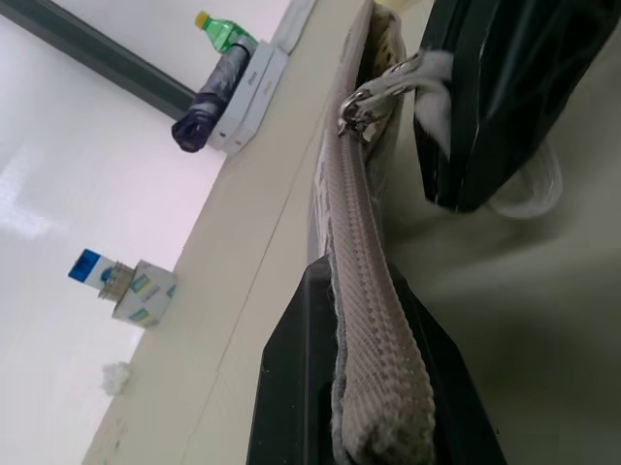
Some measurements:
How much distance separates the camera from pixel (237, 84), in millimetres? 603 millimetres
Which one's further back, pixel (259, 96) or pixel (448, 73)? pixel (259, 96)
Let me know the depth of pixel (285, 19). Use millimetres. 676 millimetres
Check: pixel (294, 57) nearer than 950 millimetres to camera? yes
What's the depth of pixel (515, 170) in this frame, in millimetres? 77 millimetres
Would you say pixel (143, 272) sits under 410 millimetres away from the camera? no
